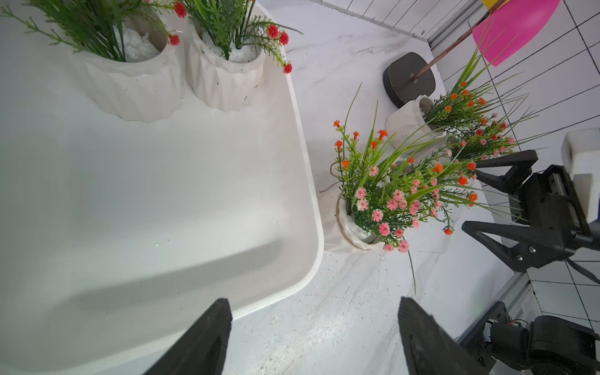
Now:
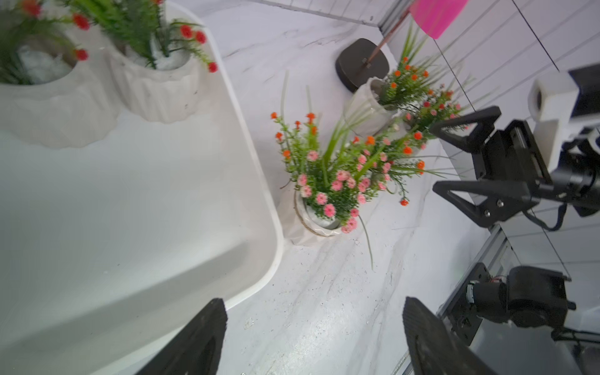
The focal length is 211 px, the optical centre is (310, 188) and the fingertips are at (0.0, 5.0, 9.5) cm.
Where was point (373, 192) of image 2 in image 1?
[423, 216]
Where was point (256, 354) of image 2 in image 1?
[277, 350]
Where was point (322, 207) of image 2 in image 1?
[376, 224]
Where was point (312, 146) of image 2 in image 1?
[373, 161]
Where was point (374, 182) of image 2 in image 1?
[424, 206]
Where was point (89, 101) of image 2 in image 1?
[168, 82]
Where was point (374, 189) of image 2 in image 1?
[424, 214]
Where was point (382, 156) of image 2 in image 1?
[433, 181]
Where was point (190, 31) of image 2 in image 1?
[276, 31]
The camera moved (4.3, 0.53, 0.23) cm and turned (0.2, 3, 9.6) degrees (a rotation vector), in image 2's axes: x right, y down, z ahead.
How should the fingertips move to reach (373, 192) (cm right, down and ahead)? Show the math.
Match in image 1: (423, 216)
Lens distortion: small
With the camera's turn undone = (423, 216) rotated by (-0.2, -3, -9.6) degrees = (412, 198)
Disparity in x = 412 - 373 = 39 px
Pixels from centre = 412 - 310 = 102 px
Depth = (focal length × move right - pixels from centre × move ahead) / disparity = (211 × 4.3 - 102 × 0.23) / 39 = (907.3 - 23.46) / 39 = 883.84 / 39 = 22.7 cm
Right of the camera = (x - centre x) × depth / focal length = (373 - 310) × 22.7 / 211 = 6.8 cm
Down from the camera = (y - centre y) × depth / focal length = (192 - 188) × 22.7 / 211 = 0.4 cm
From the fingertips = (right, down, depth) - fingertips = (6.8, 0.4, 22.7) - (0.0, 5.0, 9.5) = (6.8, -4.6, 13.2) cm
Between the fingers? no
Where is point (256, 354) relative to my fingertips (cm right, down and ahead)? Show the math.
Match in image 1: (277, 350)
Lens distortion: small
With the camera's turn undone = (277, 350) rotated by (-0.2, -3, -9.6) degrees = (293, 356)
Disparity in x = 293 - 256 = 37 px
Pixels from centre = 293 - 310 = -17 px
Depth = (focal length × move right - pixels from centre × move ahead) / disparity = (211 × 4.3 - (-17) × 0.23) / 37 = (907.3 - (-3.91)) / 37 = 911.21 / 37 = 24.6 cm
Right of the camera ≈ -6.4 cm
Down from the camera ≈ 18.2 cm
From the fingertips = (right, down, depth) - fingertips = (-6.4, 18.2, 24.6) - (0.0, 5.0, 9.5) = (-6.4, 13.2, 15.1) cm
Between the fingers? no
